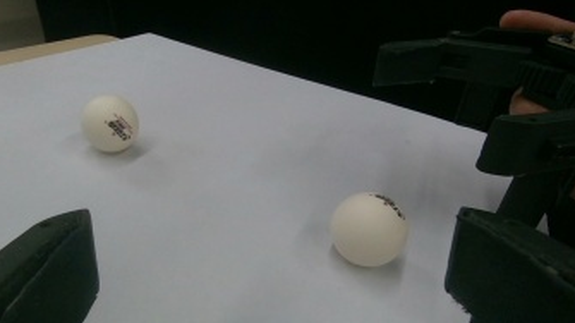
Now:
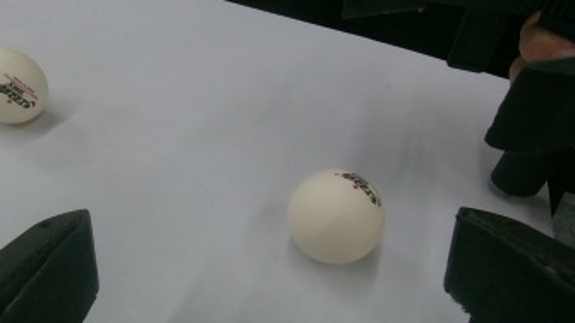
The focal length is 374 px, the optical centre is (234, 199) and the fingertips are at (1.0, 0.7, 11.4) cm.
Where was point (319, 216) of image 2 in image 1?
[357, 224]
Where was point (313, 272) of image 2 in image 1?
[349, 275]
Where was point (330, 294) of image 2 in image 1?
[363, 290]
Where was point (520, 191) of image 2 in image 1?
[522, 217]
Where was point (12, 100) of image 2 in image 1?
[116, 133]
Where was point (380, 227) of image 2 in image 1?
[404, 236]
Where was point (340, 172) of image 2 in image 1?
[373, 193]
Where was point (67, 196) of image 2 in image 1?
[149, 209]
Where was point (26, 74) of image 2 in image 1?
[127, 115]
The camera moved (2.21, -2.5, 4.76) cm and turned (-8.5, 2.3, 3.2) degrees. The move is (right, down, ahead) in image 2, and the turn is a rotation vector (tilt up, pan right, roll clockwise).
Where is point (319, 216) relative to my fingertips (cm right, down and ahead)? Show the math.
In image 1: (357, 224)
Lens distortion: small
Corrected for the turn = (357, 224) rotated by (8.5, -2.3, -3.2) degrees = (340, 162)
Shift in y = 162 - 216 = -54 px
Pixels from centre = 162 - 199 = -37 px
Depth = (focal length * move down - pixels from centre * move ahead) / shift = (374 * (-2.5) - (-37) * 4.76) / (-54) = (-935 - (-176.12)) / (-54) = -758.88 / (-54) = 14.1 cm
Right of the camera = (x - centre x) * depth / focal length = (319 - 234) * 14.1 / 374 = 3.2 cm
Down from the camera = (y - centre y) * depth / focal length = (216 - 199) * 14.1 / 374 = 0.6 cm
From the fingertips = (right, down, depth) - fingertips = (3.2, 0.6, 14.1) - (1.0, 0.7, 11.4) = (2.2, -0.1, 2.7) cm
Between the fingers? no
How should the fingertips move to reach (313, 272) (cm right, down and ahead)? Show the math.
In image 1: (349, 275)
Lens distortion: small
Corrected for the turn = (349, 275) rotated by (8.5, -2.3, -3.2) degrees = (333, 212)
Shift in y = 212 - 272 = -60 px
Pixels from centre = 212 - 199 = 13 px
Depth = (focal length * move down - pixels from centre * move ahead) / shift = (374 * (-2.5) - 13 * 4.76) / (-60) = (-935 - 61.88) / (-60) = -996.88 / (-60) = 16.6 cm
Right of the camera = (x - centre x) * depth / focal length = (313 - 234) * 16.6 / 374 = 3.5 cm
Down from the camera = (y - centre y) * depth / focal length = (272 - 199) * 16.6 / 374 = 3.2 cm
From the fingertips = (right, down, depth) - fingertips = (3.5, 3.2, 16.6) - (1.0, 0.7, 11.4) = (2.5, 2.5, 5.2) cm
Between the fingers? no
